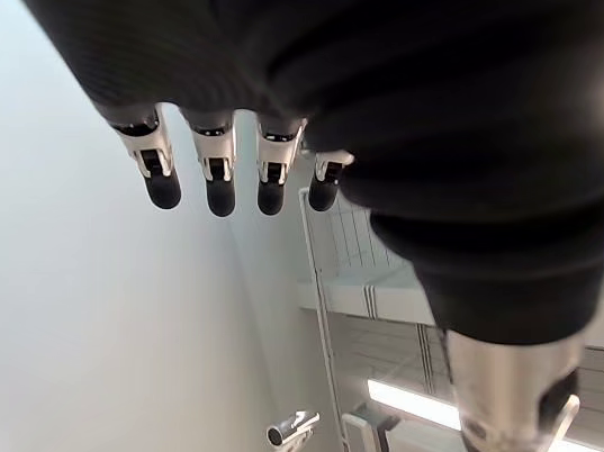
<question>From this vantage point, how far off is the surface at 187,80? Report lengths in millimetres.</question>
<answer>roughly 71 millimetres</answer>
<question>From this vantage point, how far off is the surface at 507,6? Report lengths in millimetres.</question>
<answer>roughly 37 millimetres</answer>
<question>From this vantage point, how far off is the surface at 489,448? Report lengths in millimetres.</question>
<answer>roughly 84 millimetres</answer>
